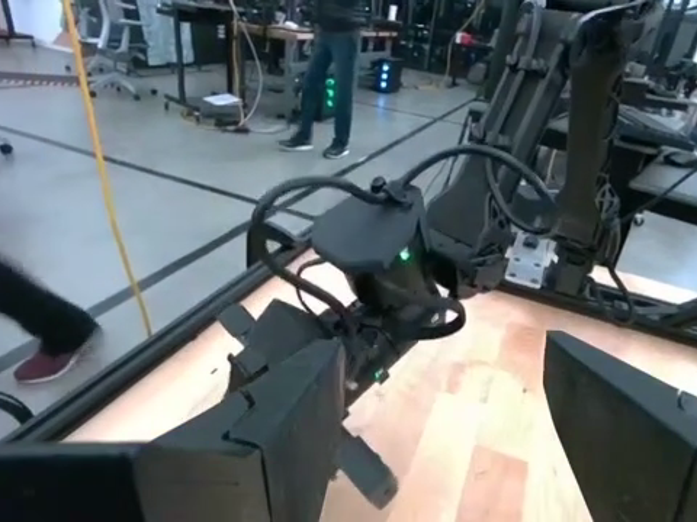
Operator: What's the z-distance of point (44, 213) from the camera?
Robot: approximately 2.571 m
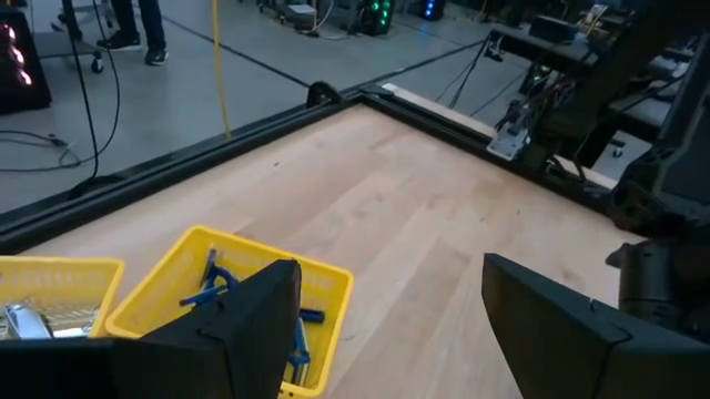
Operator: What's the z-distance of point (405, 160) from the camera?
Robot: approximately 0.611 m
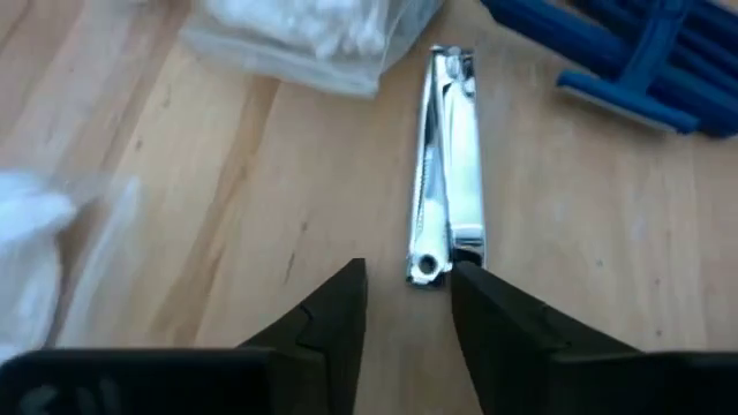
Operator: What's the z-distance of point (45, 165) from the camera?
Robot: approximately 0.132 m
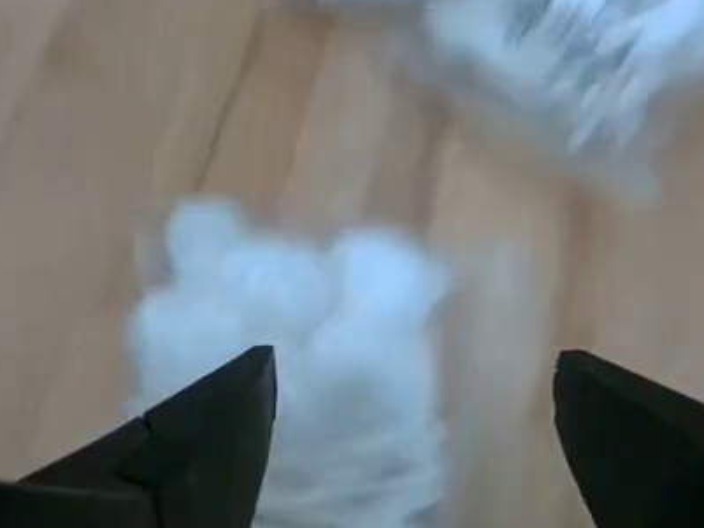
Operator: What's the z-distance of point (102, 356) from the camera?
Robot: approximately 0.161 m
